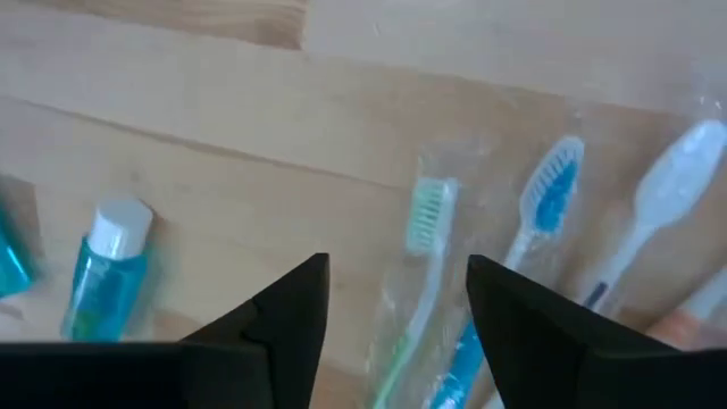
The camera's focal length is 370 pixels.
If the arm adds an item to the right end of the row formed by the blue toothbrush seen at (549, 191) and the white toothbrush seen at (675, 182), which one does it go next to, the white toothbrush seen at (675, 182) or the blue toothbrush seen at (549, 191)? The white toothbrush
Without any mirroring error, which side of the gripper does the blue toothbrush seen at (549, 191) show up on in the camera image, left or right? Right
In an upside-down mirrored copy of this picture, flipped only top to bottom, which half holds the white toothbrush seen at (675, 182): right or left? Right
